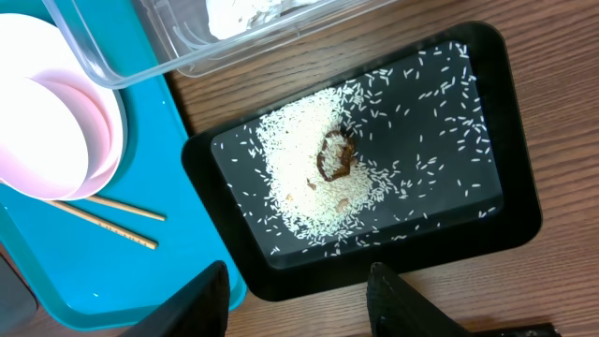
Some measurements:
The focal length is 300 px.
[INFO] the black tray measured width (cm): 18.8
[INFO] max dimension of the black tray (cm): 27.4
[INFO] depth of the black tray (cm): 33.5
